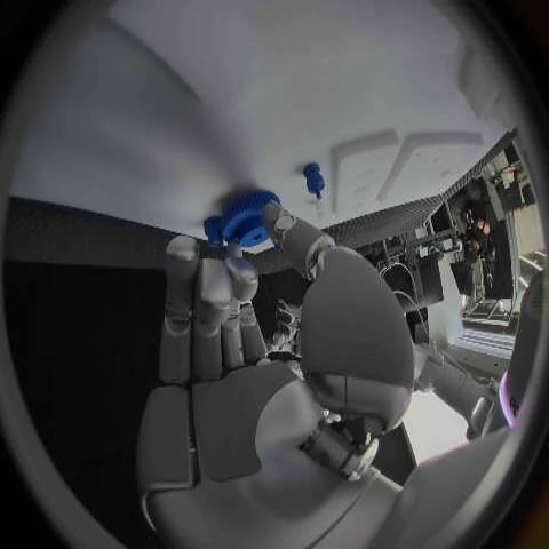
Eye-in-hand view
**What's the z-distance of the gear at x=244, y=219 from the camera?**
13 centimetres

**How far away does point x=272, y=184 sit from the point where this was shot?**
12 centimetres

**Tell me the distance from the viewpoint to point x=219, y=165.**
9 centimetres

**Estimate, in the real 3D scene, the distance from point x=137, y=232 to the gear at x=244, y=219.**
12 centimetres

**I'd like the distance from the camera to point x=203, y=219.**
14 centimetres

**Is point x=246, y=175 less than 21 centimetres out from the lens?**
yes

